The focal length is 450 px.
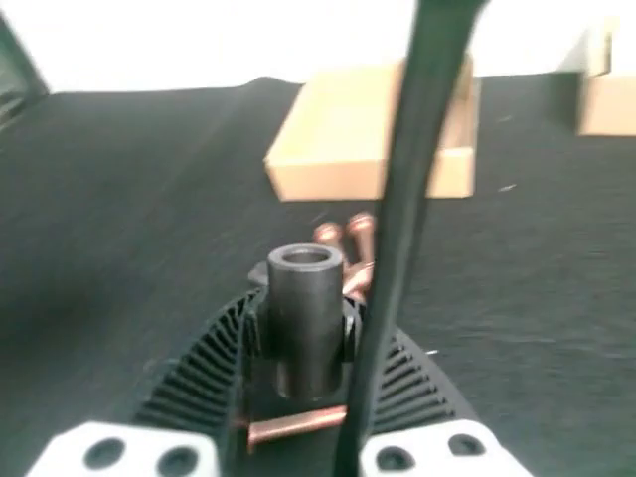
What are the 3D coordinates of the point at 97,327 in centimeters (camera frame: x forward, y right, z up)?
(33.3, -17.1, -6.5)

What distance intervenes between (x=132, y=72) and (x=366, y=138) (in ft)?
1.186

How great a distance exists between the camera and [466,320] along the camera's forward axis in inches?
10.37

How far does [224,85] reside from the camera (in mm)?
565

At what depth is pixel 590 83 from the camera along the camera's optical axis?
0.328 meters

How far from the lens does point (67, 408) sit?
0.941 ft

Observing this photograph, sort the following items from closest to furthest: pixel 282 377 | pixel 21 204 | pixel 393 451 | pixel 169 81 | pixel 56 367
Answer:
pixel 393 451 → pixel 282 377 → pixel 56 367 → pixel 21 204 → pixel 169 81

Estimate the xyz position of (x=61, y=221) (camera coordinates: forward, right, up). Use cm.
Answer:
(45.0, -26.7, 1.8)

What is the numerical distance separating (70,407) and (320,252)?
25.7cm

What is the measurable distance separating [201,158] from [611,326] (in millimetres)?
390

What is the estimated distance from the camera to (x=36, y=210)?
1.561 feet

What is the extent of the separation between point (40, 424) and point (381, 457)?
293mm

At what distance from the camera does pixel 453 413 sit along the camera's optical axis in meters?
0.085

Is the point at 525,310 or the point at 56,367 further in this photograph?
the point at 56,367

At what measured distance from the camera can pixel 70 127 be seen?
608mm

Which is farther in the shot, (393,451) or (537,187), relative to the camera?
(537,187)

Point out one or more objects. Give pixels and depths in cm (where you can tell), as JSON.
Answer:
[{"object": "black cable", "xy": [416, 199]}, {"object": "black sleeve", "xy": [305, 318], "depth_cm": 10.8}]

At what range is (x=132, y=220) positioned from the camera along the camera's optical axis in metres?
0.421
